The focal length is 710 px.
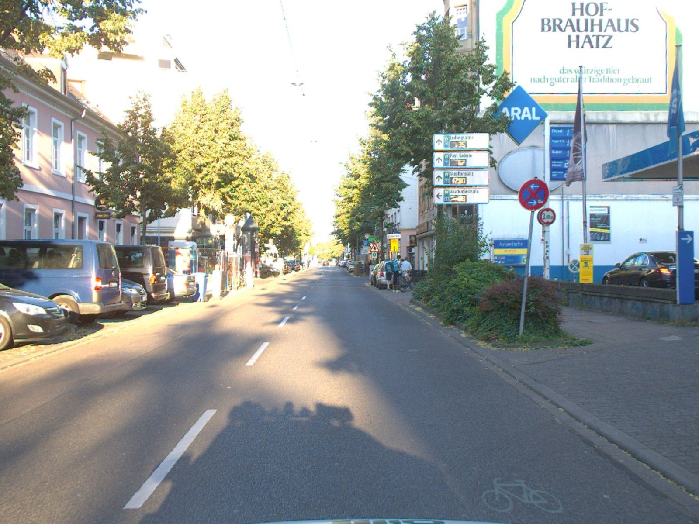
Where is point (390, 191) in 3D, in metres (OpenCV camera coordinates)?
(2.84, -4.68, 48.59)

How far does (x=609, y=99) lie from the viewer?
35834 millimetres

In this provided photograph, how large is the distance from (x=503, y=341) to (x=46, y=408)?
777 centimetres

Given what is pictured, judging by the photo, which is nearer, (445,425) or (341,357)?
(445,425)

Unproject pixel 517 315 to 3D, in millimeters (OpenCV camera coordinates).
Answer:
(3191, 965, 13435)

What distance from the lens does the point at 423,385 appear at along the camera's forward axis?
341 inches

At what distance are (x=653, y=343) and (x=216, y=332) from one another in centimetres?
862

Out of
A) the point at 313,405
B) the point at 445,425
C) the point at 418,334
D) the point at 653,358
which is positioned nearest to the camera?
the point at 445,425

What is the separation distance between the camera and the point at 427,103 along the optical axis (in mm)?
25012

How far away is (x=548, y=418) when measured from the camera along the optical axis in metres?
6.99

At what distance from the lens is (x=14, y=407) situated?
7650 millimetres

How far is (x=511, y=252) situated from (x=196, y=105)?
19.6 metres

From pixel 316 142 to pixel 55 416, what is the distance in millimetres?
35363

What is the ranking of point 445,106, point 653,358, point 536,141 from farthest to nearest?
point 536,141
point 445,106
point 653,358

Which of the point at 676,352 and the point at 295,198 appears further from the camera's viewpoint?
the point at 295,198

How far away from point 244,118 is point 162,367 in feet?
109

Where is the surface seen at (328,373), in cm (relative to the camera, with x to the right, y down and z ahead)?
(-29, 144, 954)

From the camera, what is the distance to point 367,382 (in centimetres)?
899

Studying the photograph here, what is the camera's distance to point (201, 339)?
13.9 m

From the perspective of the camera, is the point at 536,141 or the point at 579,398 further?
the point at 536,141

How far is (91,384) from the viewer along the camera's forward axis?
901cm

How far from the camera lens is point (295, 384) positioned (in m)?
8.66

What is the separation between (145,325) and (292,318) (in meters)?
3.70
